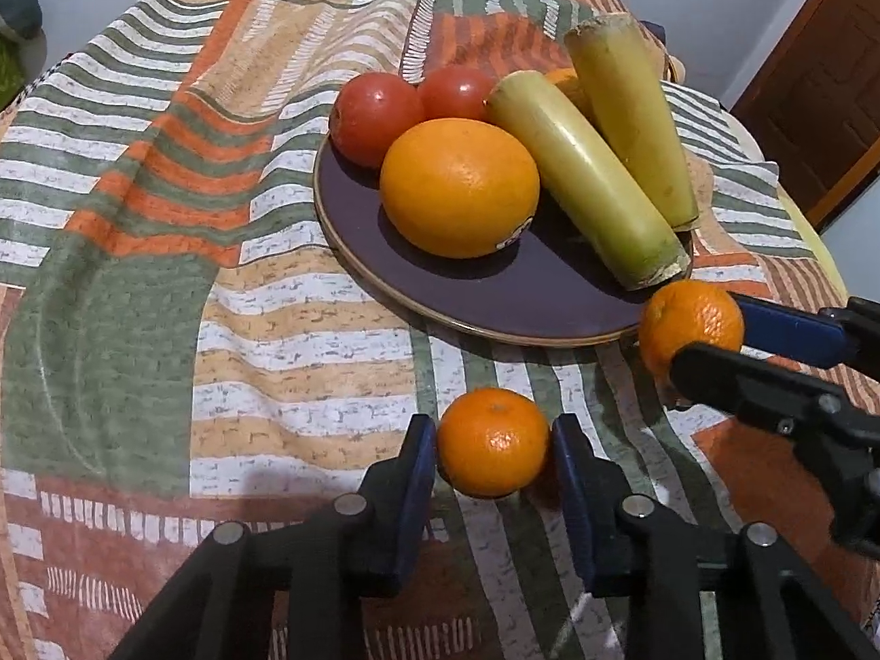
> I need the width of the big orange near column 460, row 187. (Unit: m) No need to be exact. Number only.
0.06
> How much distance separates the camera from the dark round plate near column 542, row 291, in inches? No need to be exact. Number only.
7
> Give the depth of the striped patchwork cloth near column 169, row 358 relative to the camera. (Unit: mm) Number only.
111
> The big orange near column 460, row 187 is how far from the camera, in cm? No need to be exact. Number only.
14
